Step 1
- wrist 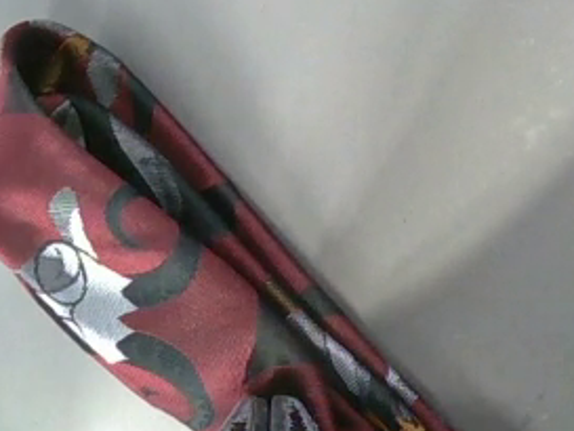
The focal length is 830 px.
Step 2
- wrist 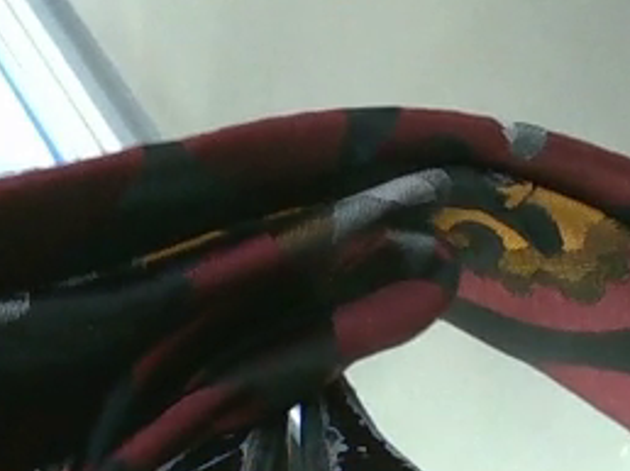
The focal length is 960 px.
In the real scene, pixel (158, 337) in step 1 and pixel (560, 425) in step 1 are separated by seven centimetres, point to point.
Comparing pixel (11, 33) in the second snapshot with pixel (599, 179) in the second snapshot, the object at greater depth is pixel (11, 33) in the second snapshot.
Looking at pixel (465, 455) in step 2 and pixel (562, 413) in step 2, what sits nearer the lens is pixel (562, 413) in step 2.
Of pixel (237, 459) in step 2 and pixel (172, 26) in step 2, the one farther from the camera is pixel (172, 26) in step 2.
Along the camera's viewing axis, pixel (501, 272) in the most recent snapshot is fifteen centimetres out.
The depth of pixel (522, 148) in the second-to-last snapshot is twelve centimetres.
